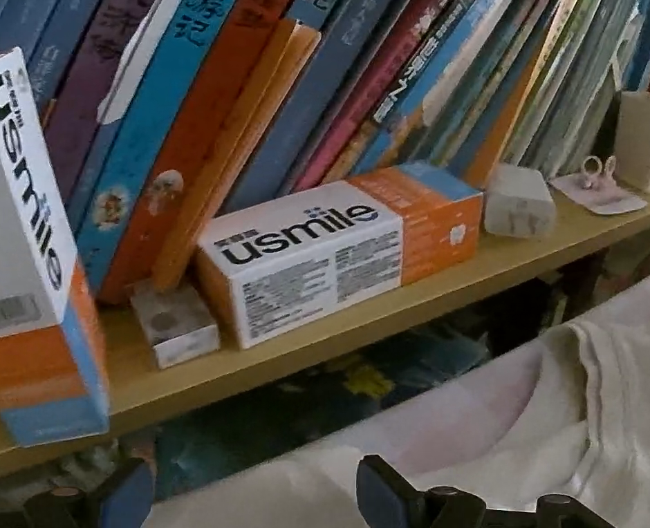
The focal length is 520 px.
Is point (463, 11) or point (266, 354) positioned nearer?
point (266, 354)

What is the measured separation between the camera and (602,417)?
0.219 m

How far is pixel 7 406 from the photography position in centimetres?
16.1

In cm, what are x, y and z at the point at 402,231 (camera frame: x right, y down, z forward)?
(3.7, -1.6, 24.4)

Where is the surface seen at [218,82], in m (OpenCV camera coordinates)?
(-0.046, -0.084, 0.223)

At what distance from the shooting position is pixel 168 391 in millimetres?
204

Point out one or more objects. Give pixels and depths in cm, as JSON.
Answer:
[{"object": "wooden shelf", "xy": [392, 309], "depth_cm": 24.9}, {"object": "cream T-shirt", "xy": [564, 468], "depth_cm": 19.9}, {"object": "matching box", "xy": [336, 253], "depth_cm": 22.8}, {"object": "white plug adapter", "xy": [520, 202], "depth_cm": 29.5}]

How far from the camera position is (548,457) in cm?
20.4

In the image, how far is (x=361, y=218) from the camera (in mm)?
239

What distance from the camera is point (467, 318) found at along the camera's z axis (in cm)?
39.1

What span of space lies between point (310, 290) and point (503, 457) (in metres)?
0.113

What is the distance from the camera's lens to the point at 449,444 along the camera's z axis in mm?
216

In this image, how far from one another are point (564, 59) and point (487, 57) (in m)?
0.073

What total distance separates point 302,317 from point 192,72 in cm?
12.2

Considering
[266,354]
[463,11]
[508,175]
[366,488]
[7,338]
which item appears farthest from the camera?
[508,175]

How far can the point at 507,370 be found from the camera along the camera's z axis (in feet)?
0.845

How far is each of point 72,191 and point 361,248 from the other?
0.435 feet
